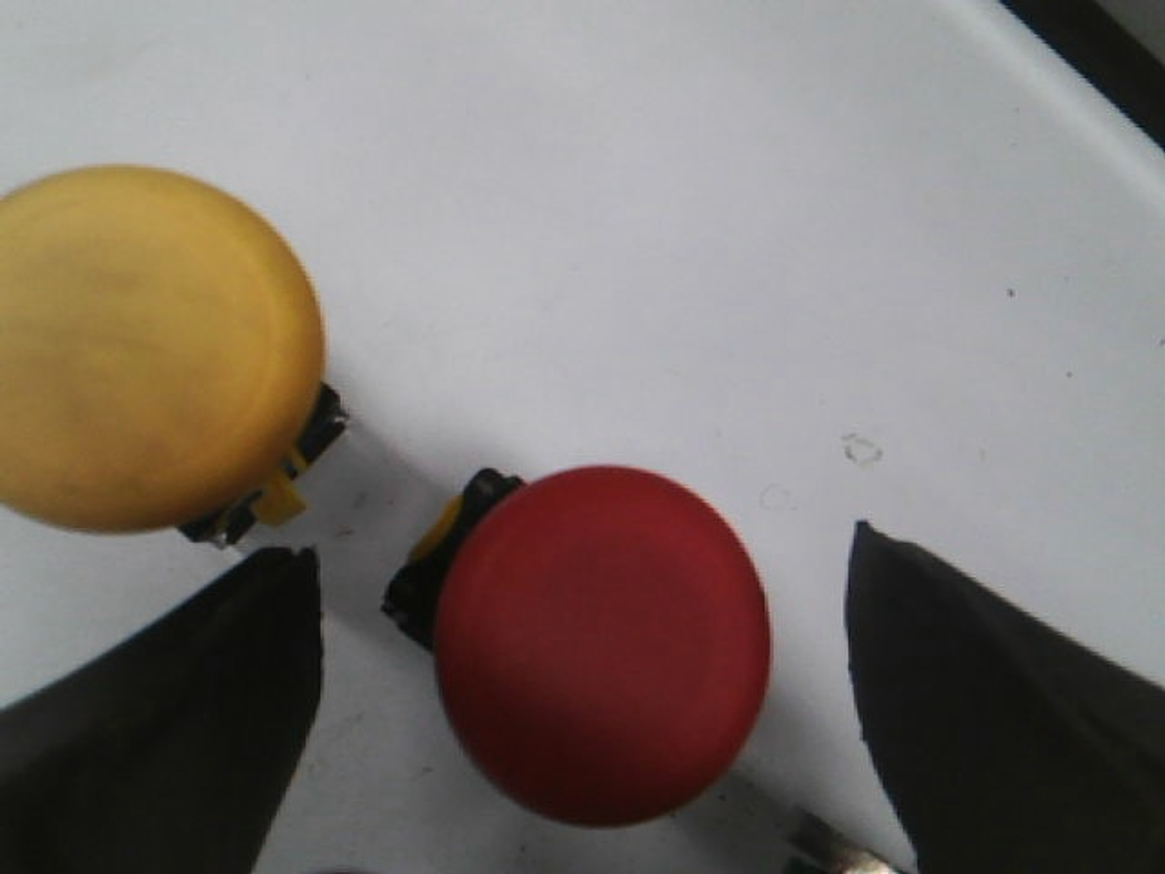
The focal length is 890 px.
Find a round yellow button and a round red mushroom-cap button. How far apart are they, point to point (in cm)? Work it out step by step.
Round yellow button: pixel (151, 346), depth ~ 9.0 cm
Round red mushroom-cap button: pixel (599, 641), depth ~ 9.7 cm
Gap across the image ~ 5.5 cm
Depth gap = 9.7 - 9.0 = 0.7 cm
Total distance = sqrt(gap across the image**2 + depth gap**2) = sqrt(5.5**2 + 0.7**2) = 5.5 cm
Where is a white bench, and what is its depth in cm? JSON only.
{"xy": [729, 221], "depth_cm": 19.5}
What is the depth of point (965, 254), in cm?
21.0
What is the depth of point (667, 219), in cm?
19.1
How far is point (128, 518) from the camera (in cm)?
8.9
